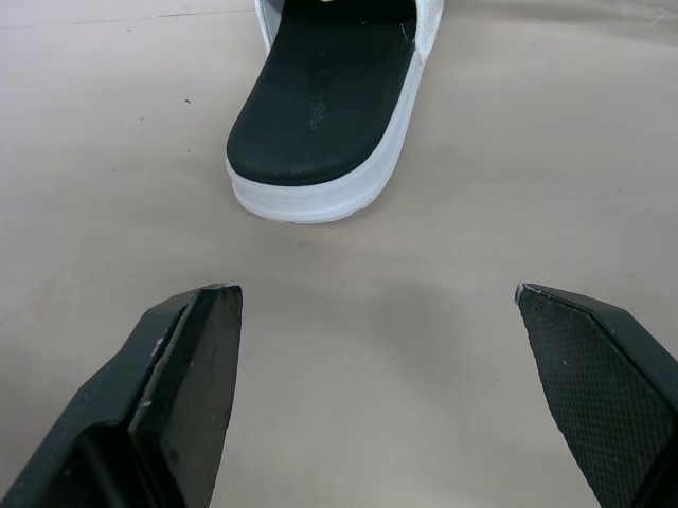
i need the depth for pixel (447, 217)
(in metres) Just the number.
0.152
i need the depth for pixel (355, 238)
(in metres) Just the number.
0.153
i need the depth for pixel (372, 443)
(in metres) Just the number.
0.111
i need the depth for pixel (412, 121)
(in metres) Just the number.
0.171
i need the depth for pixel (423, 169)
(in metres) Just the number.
0.161
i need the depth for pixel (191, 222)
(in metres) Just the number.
0.165
